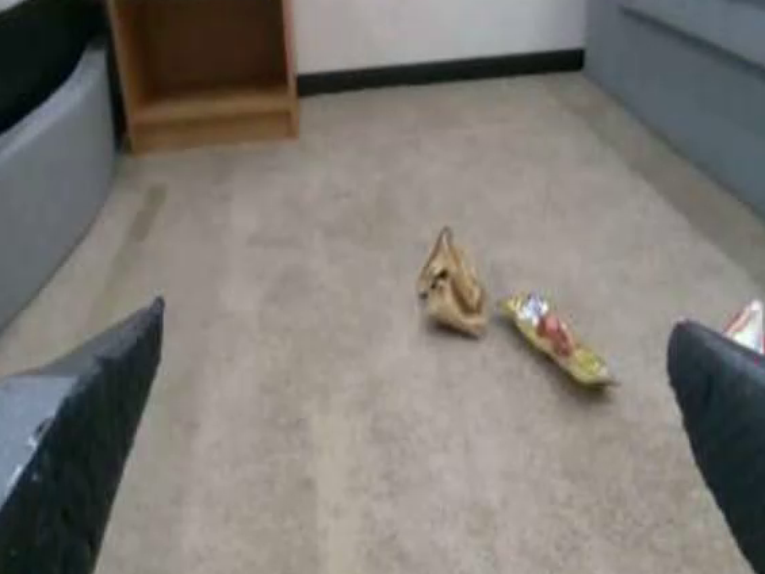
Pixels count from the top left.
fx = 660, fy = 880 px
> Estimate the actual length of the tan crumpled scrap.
roughly 13.2 centimeters
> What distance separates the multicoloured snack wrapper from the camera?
roughly 86.2 centimeters
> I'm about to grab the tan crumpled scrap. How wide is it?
roughly 7.6 centimeters
